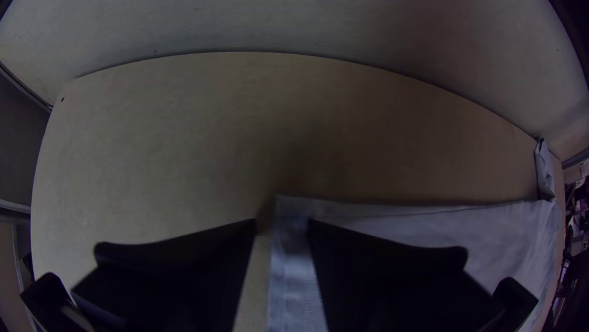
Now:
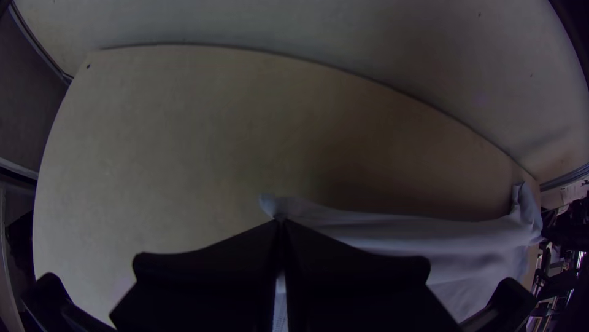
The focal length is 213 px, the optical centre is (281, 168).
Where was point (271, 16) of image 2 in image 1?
out of view
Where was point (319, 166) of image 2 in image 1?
[329, 192]
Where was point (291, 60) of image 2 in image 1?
[279, 52]
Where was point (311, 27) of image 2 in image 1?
[297, 5]
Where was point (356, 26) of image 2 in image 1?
out of view
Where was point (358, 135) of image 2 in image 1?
[377, 140]
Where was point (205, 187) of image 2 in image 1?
[184, 234]
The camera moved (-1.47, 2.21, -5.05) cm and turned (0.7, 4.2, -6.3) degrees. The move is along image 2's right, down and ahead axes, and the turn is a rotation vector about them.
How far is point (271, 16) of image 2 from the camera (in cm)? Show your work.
Same point in image 1: out of view, so can't triangulate
Estimated depth ≈ 16.7 cm
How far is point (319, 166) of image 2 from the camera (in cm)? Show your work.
Same point in image 1: (329, 192)
Lens distortion: small
With the camera's turn undone = (329, 192) rotated by (-0.7, -4.2, 6.3) degrees = (310, 199)
Disparity in y = 199 - 166 = 33 px
Pixels from centre = 199 - 168 = 31 px
Depth = (focal length * move down - pixels from centre * move ahead) / disparity = (213 * 2.21 - 31 * (-5.05)) / 33 = (470.73 - (-156.55)) / 33 = 627.28 / 33 = 19.0 cm
